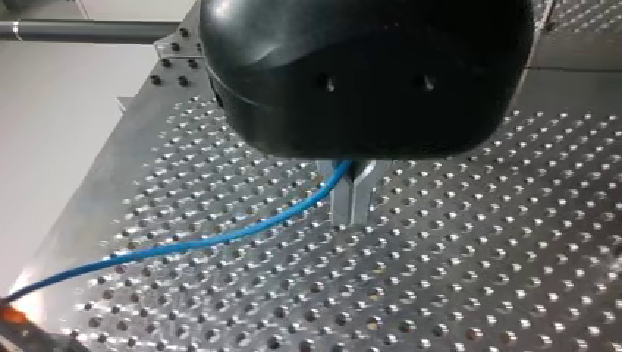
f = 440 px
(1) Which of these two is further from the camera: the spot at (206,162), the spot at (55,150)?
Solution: From the camera's viewpoint, the farther of the spot at (206,162) and the spot at (55,150) is the spot at (55,150).
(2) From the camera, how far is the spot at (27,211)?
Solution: In camera coordinates, the spot at (27,211) has a depth of 49.3 inches.
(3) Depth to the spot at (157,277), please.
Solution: The camera sees the spot at (157,277) at a depth of 12.5 inches.
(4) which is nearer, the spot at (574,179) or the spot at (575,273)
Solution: Out of the spot at (574,179) and the spot at (575,273), closest to the camera is the spot at (575,273).
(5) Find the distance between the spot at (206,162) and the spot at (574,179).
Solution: Measured in 3D, the distance from the spot at (206,162) to the spot at (574,179) is 11.8 inches.
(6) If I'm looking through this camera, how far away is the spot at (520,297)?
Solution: The scene depth at the spot at (520,297) is 11.5 inches.
